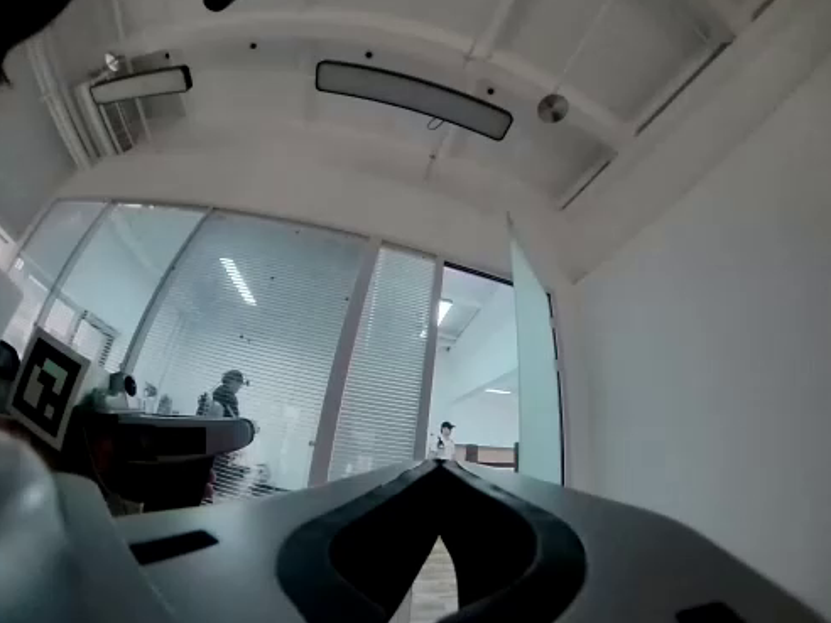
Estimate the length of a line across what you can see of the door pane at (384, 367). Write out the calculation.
Physical span ≈ 37.6 cm
Edge pixels: (351, 361), (422, 374)
Span in pixels = √((422 - 351)² + (374 - 361)²) = 72 px
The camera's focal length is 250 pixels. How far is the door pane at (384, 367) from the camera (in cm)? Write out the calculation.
Distance = focal length × physical span / span in pixels = 250 × 37.6 / 72 = 130.6 cm
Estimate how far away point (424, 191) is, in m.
1.91
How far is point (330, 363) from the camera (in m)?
1.20
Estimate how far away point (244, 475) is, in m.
0.87
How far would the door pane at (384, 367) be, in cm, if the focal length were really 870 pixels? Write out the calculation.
Distance = focal length × physical span / span in pixels = 870 × 37.6 / 72 = 454.3 cm
